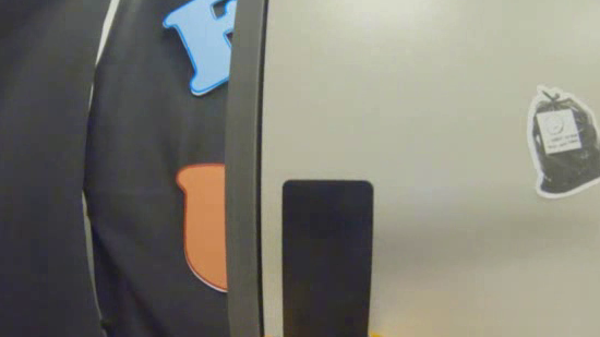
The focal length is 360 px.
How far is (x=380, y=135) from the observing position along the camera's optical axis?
0.142m

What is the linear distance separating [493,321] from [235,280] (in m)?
0.119

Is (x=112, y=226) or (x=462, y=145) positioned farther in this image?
(x=112, y=226)

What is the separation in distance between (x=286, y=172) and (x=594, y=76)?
158 mm

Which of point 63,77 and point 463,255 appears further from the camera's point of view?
point 63,77

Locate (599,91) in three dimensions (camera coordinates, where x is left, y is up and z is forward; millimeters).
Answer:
(-140, 47, 117)

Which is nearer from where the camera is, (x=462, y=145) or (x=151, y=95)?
(x=462, y=145)

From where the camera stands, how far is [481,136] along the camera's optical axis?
0.130 m

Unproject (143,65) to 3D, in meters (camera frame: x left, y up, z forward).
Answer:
(0.410, 0.314, 0.826)

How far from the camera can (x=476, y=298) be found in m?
0.122

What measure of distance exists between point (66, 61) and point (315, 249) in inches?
37.13

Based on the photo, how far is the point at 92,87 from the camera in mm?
824

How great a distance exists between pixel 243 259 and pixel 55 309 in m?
0.818

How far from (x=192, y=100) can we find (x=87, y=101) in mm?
311

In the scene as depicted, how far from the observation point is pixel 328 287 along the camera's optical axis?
119 millimetres

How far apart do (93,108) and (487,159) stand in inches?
38.18

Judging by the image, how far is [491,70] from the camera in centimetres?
13.1

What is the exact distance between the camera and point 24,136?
2.115 ft

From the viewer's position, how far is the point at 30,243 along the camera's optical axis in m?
0.612

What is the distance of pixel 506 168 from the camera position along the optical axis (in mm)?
125

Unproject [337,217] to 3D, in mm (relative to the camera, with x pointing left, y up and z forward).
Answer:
(-13, -19, 121)
